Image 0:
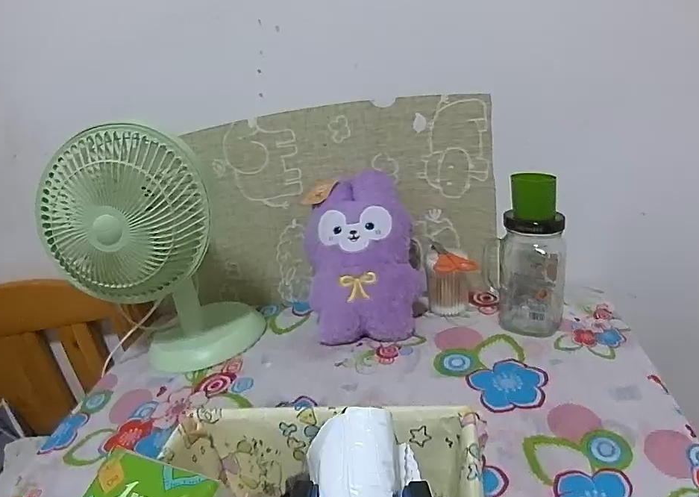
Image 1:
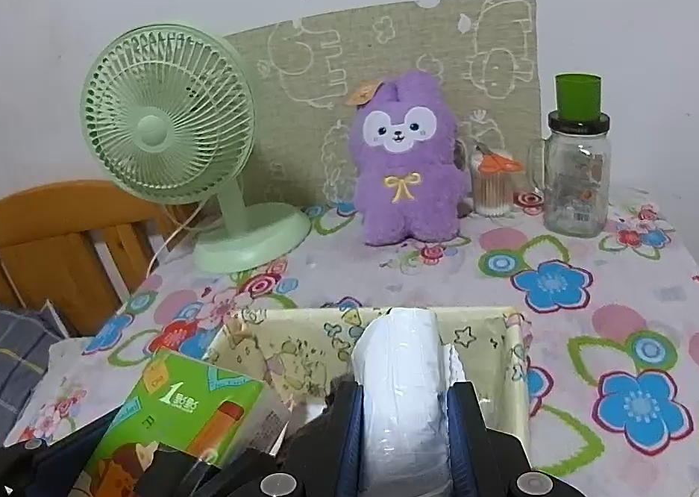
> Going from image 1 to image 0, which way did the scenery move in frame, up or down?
Down
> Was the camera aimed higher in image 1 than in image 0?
No
